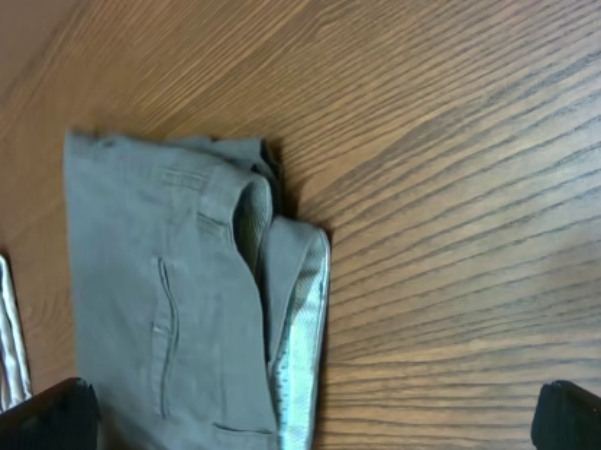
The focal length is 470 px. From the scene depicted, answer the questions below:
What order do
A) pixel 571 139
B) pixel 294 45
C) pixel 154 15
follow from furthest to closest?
pixel 154 15, pixel 294 45, pixel 571 139

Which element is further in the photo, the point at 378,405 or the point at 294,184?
the point at 294,184

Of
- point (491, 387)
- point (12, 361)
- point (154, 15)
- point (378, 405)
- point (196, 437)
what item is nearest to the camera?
point (491, 387)

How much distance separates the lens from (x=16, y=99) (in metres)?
0.553

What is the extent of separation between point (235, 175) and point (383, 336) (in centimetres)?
13.3

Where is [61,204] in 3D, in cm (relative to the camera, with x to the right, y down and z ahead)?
(-25.2, -2.1, 50.3)

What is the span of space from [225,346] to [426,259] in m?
0.152

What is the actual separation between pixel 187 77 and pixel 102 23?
5.34 inches

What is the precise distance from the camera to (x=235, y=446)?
1.086 ft

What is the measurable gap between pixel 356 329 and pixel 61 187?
1.218ft

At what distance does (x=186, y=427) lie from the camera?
36.3cm

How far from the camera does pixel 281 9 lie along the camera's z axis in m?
0.308

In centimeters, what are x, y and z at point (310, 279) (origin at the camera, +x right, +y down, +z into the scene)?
(0.6, 3.4, 29.1)

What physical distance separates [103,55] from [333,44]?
257 millimetres

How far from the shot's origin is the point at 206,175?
1.016ft

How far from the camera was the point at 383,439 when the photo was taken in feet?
0.916

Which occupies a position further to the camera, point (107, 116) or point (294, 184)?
point (107, 116)

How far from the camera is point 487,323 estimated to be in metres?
0.237

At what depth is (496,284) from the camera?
9.21 inches

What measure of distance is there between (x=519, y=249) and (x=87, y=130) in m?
0.405

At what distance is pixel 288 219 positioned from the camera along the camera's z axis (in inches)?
12.34

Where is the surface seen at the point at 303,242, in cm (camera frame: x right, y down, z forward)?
(0.2, 1.1, 28.3)

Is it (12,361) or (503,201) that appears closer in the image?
(503,201)
